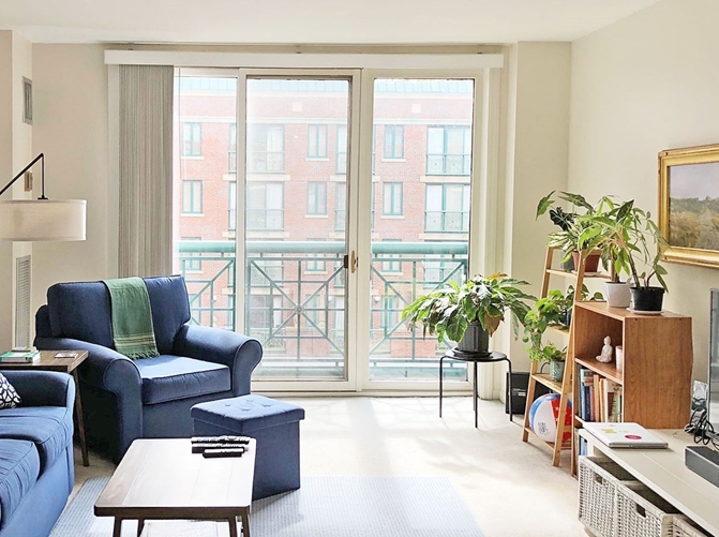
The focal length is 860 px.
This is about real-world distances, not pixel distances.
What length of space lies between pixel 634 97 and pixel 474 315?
1500mm

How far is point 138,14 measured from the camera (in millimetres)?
4676

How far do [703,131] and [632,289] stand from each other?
2.56ft

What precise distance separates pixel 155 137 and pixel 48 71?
82 cm

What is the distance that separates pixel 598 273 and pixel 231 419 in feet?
7.09

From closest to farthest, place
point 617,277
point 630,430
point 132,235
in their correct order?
point 630,430, point 617,277, point 132,235

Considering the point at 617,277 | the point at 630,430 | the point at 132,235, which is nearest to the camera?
the point at 630,430

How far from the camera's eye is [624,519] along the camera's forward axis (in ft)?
10.4

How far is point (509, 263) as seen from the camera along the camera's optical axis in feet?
18.9

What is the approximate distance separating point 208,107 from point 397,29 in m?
1.43

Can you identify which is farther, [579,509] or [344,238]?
[344,238]

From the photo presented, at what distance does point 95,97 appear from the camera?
5573mm

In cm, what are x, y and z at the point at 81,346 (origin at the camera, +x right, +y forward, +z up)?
(-150, 456, -42)

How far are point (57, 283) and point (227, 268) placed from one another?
3.72 ft

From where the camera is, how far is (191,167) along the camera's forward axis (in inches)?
228

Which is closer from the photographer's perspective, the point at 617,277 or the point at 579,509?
the point at 579,509

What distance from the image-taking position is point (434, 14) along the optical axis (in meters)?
4.74

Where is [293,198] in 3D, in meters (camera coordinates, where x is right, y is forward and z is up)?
(-0.46, 5.87, 0.48)

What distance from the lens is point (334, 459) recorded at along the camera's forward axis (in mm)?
4595

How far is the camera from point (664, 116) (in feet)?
14.3

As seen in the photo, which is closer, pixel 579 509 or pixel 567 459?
pixel 579 509

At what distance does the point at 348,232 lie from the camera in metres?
5.91

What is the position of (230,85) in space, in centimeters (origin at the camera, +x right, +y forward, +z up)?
(-87, 579, 124)
